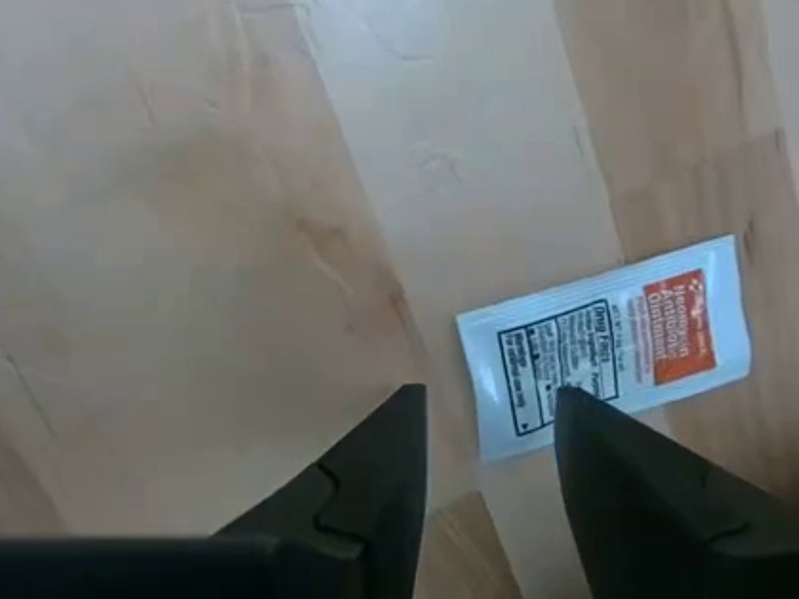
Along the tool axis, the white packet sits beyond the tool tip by 2.4 centimetres.
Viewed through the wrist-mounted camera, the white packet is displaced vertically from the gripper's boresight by 0.3 centimetres up.
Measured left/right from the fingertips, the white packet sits 3.1 centimetres right.
